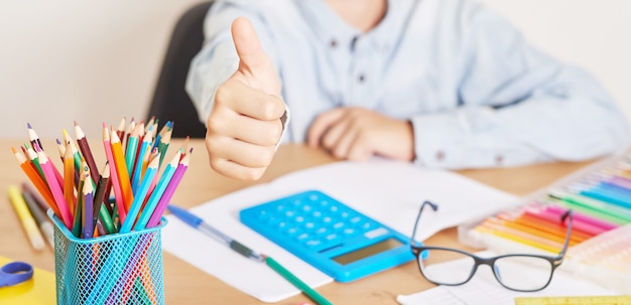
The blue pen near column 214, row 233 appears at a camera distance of 119.5 cm.
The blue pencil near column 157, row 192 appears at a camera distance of 96.2 cm.
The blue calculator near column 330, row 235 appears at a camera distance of 118.4 cm.
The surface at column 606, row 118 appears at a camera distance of 160.4 cm.
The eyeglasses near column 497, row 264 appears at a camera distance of 115.9 cm.
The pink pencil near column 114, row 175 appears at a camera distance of 95.7 cm.
